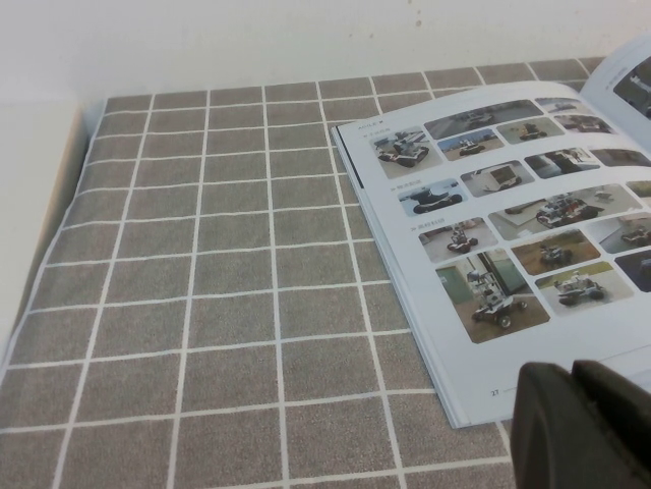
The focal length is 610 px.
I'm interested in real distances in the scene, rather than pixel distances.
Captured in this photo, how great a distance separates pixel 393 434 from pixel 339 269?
121 millimetres

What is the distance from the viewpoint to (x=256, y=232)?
0.418 meters

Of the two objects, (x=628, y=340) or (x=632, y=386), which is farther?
(x=628, y=340)

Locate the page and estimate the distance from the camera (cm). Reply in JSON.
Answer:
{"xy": [509, 235], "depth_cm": 37.8}

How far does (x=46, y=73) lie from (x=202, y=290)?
0.314 m

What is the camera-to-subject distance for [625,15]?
1.914ft

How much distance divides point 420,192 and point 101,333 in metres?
0.228

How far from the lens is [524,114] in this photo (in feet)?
1.586

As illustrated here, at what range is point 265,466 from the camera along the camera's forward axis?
28.6 cm

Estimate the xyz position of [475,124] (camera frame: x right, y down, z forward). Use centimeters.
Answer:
(12.0, -10.0, 48.3)

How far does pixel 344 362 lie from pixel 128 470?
0.387 feet

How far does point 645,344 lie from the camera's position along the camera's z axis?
1.001 ft

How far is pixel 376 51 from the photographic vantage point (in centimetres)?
58.0

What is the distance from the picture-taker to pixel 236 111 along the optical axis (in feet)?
1.814

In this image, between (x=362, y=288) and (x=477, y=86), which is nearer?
(x=362, y=288)

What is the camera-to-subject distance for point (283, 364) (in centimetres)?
33.1

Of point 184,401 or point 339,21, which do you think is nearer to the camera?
point 184,401

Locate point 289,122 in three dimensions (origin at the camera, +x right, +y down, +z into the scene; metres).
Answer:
(-0.029, -0.113, 0.534)
